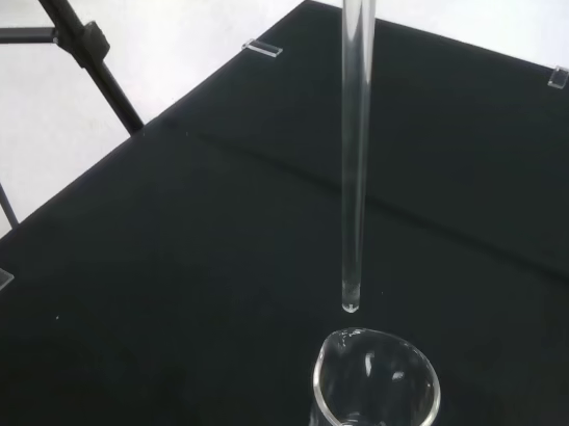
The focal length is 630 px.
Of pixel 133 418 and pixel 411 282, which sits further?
pixel 411 282

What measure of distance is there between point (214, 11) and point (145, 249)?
198.0cm

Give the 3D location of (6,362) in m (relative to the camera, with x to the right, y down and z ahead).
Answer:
(-0.194, 0.104, 0.445)

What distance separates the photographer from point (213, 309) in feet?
1.60

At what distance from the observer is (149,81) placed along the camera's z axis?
6.530ft

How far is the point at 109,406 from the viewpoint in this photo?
424 millimetres

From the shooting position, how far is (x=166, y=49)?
2135 mm

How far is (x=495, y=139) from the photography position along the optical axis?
2.168 ft

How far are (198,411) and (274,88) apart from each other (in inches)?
15.66

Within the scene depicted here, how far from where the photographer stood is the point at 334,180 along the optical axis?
0.60m

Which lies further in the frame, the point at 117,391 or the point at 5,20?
the point at 5,20

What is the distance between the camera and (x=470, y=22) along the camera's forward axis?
7.664 ft

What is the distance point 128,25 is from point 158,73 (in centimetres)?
34.1

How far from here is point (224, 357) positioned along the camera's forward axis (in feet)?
1.50

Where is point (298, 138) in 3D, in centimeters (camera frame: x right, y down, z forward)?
(1.4, -7.6, 64.7)

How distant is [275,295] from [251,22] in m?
1.95

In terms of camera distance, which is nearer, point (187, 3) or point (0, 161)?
point (0, 161)
